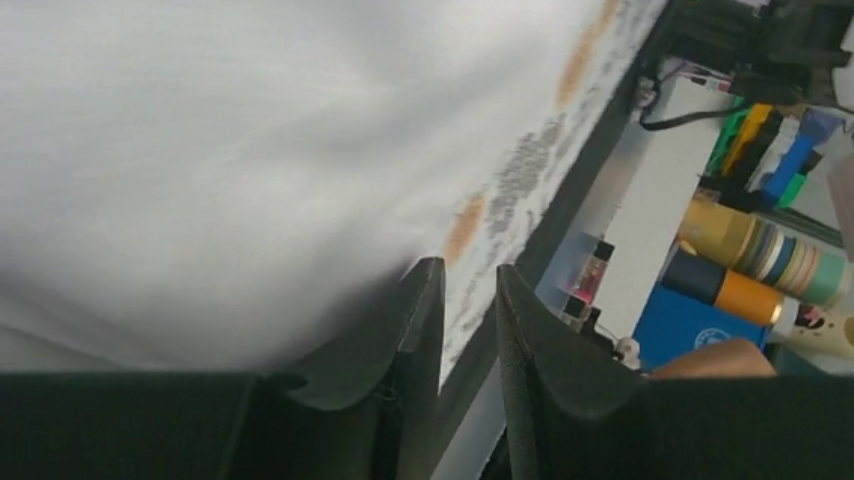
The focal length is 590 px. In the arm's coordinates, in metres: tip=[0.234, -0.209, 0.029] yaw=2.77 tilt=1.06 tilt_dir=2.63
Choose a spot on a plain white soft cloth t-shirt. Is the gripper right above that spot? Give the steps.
Plain white soft cloth t-shirt: pixel (276, 44)
Where the gripper would land: (379, 228)
Gap right in the image ~ -0.011 m
Gap up in the image ~ 0.071 m
Image right, in the arm's axes = (cos(yaw), sin(yaw)) = (cos(2.77), sin(2.77)) = (-0.932, 0.363)
Image up, in the arm's axes = (-sin(yaw), cos(yaw)) = (-0.363, -0.932)
Move = gap right * image right + gap up * image up = -0.011 * (-0.932, 0.363) + 0.071 * (-0.363, -0.932) = (-0.016, -0.070) m
Target = tip + move = (0.234, -0.209) + (-0.016, -0.070) = (0.218, -0.279) m
Length of the move = sqrt((-0.016)**2 + (-0.070)**2) = 0.072 m
Lined up (within 0.02 m)? 0.072 >= 0.02, so no
